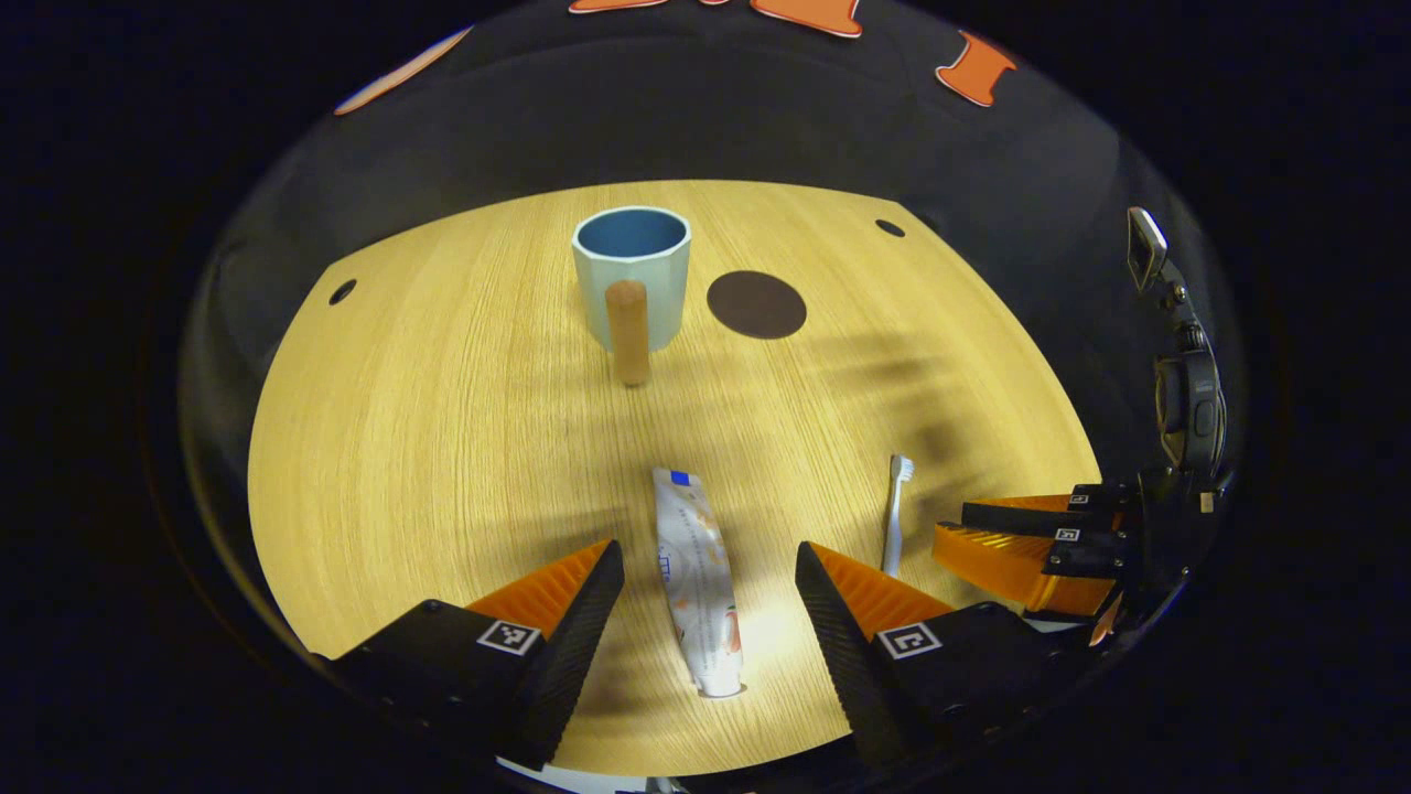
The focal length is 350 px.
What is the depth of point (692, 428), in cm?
23.2
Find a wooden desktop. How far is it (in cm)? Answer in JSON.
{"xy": [441, 441], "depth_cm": 20.2}
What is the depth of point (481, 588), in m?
0.16
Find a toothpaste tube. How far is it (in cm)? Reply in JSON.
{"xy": [695, 579], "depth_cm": 16.8}
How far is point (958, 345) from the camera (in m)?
0.32
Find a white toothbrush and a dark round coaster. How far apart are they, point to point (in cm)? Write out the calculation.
White toothbrush: at (896, 513), depth ≈ 20.8 cm
Dark round coaster: at (756, 304), depth ≈ 29.7 cm
Gap in the image plane ≈ 20.4 cm
Depth gap = 29.7 - 20.8 = 8.9 cm
Total distance = sqrt(gap in the image plane^2 + depth gap^2) = sqrt(20.4^2 + 8.9^2) = 22.3 cm
